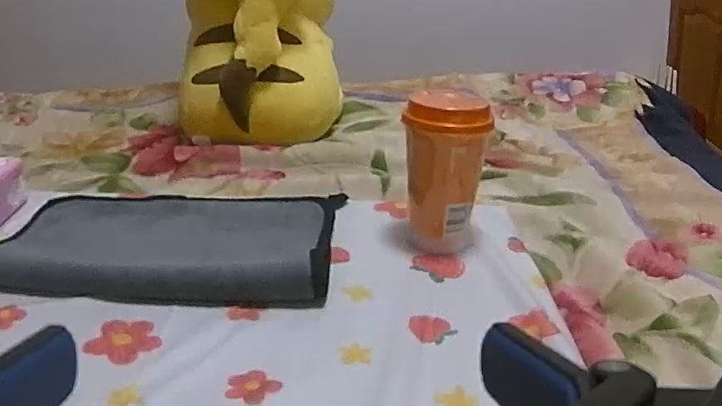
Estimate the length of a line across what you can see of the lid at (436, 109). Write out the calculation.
True span ≈ 7.5 cm
Edge pixels: (406, 107), (492, 115)
Span in pixels = √((492 − 406)² + (115 − 107)²) = 86 px
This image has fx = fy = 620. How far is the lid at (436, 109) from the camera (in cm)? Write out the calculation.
Depth = focal length × true span ÷ span in pixels = 620 × 7.5 ÷ 86 = 54.1 cm
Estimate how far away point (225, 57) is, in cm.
83.9
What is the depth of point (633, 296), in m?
0.478
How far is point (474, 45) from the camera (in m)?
1.814
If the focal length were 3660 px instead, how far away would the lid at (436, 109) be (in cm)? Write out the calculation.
Depth = focal length × true span ÷ span in pixels = 3660 × 7.5 ÷ 86 = 319.2 cm
